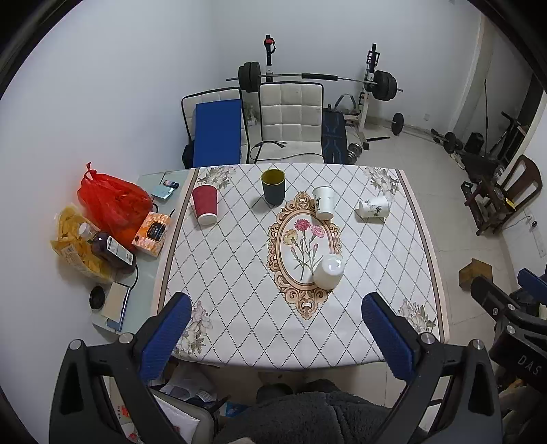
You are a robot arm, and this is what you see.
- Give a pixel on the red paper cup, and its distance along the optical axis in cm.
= (205, 204), 62.9 centimeters
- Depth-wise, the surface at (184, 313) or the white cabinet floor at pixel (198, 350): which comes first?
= No white cabinet floor in this image
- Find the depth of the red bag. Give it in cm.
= 53.7
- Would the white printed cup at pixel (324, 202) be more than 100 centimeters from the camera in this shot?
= No
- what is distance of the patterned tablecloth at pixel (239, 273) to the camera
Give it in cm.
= 57.0
